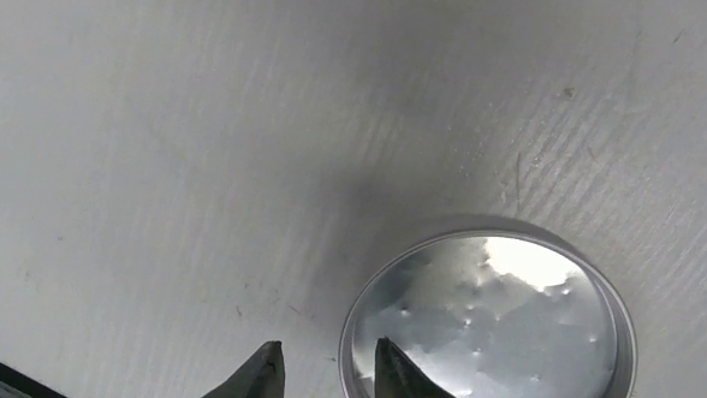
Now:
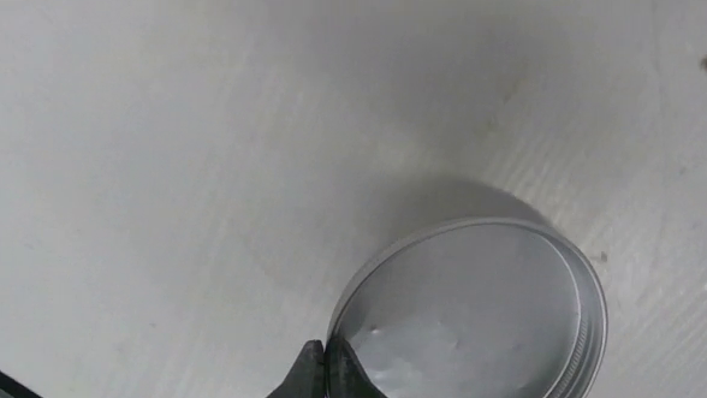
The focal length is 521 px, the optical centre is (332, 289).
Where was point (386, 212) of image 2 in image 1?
[303, 63]
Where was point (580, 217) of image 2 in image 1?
[533, 41]
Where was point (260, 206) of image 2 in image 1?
[158, 74]
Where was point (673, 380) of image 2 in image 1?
[658, 238]
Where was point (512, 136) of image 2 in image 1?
out of view
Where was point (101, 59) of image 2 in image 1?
out of view
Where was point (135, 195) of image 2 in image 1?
[16, 78]
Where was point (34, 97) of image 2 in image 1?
out of view
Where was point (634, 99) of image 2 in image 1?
out of view
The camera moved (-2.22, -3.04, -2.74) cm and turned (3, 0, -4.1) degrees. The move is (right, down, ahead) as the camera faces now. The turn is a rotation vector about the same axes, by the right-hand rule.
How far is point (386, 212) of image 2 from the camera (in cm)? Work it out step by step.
Same point in image 1: (303, 63)
Lens distortion: small
Corrected for the turn = (303, 63) rotated by (-3, 0, 4.1) degrees = (319, 93)
Disparity in y = 93 - 212 = -119 px
Pixels from centre = 93 - 289 = -196 px
Depth = (focal length * move down - pixels from centre * move ahead) / disparity = (521 * (-3.04) - (-196) * (-2.74)) / (-119) = (-1583.84 - 537.04) / (-119) = -2120.88 / (-119) = 17.8 cm
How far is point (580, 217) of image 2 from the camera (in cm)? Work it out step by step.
Same point in image 1: (533, 41)
Lens distortion: small
Corrected for the turn = (533, 41) rotated by (-3, 0, 4.1) degrees = (544, 88)
Disparity in y = 88 - 217 = -129 px
Pixels from centre = 88 - 289 = -201 px
Depth = (focal length * move down - pixels from centre * move ahead) / disparity = (521 * (-3.04) - (-201) * (-2.74)) / (-129) = (-1583.84 - 550.74) / (-129) = -2134.58 / (-129) = 16.5 cm
